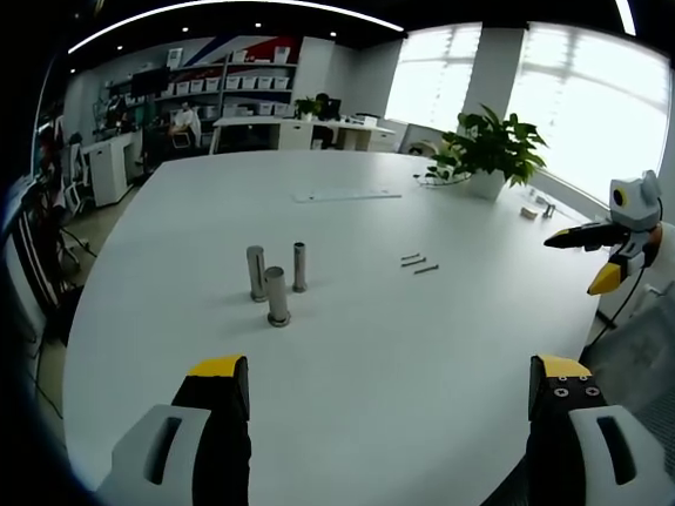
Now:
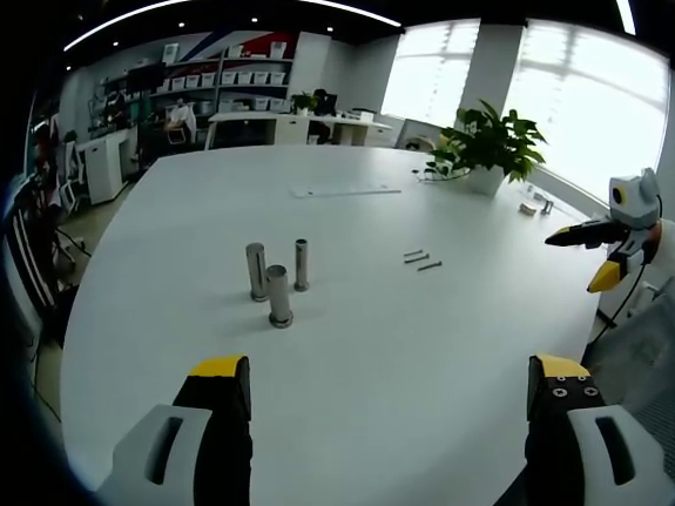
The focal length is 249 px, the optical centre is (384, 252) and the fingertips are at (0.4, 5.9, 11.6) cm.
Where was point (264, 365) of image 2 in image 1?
[263, 364]
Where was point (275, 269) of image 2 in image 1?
[273, 270]
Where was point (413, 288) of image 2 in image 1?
[412, 290]
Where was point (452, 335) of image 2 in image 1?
[448, 336]
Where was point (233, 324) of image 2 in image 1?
[232, 325]
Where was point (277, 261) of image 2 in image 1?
[275, 263]
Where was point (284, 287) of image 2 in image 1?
[282, 288]
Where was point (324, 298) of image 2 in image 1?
[323, 299]
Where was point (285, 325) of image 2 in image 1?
[283, 325]
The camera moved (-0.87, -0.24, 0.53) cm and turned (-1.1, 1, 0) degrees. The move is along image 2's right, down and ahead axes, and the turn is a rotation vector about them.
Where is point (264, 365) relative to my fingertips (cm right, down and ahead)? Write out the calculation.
Match in image 1: (263, 364)
Lens distortion: too large to triangulate
Estimated depth ≈ 18.9 cm
Right of the camera ≈ -10.8 cm
Down from the camera ≈ 10.3 cm
From the fingertips = (right, down, depth) − fingertips = (-10.8, 10.3, 18.9) − (0.4, 5.9, 11.6) = (-11.2, 4.4, 7.3) cm
Would closing now pinch that exact spot? no
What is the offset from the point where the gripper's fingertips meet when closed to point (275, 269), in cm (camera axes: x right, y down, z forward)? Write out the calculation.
Match in image 1: (273, 270)
Lens distortion: small
With the camera's turn undone = (273, 270) rotated by (1.1, -1, 0) degrees = (268, 265)
Shift in x = 268 − 275 = -7 px, too small to triangulate
Estimated depth ≈ 20.7 cm
Right of the camera ≈ -9.8 cm
Down from the camera ≈ 1.6 cm
From the fingertips = (right, down, depth) − fingertips = (-9.8, 1.6, 20.7) − (0.4, 5.9, 11.6) = (-10.2, -4.3, 9.1) cm
Would closing now pinch that exact spot? no
